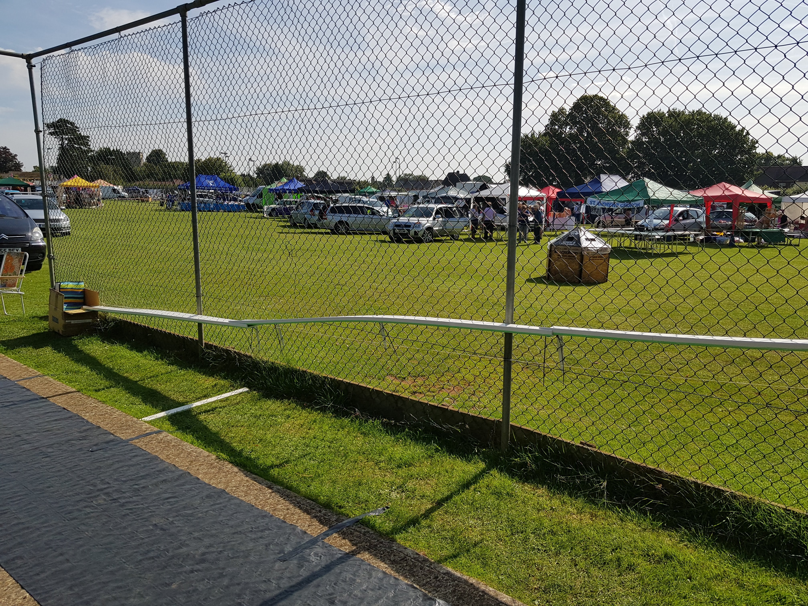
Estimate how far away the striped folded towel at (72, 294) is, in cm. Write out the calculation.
Endpoints: (71, 281), (71, 310)
Real size: about 32.9 cm
Size in the image = 310 - 281 = 29 px
Focal length: about 590 px
Depth = focal length * real size / size in the image = 590 * 32.9 / 29 = 669.3 cm
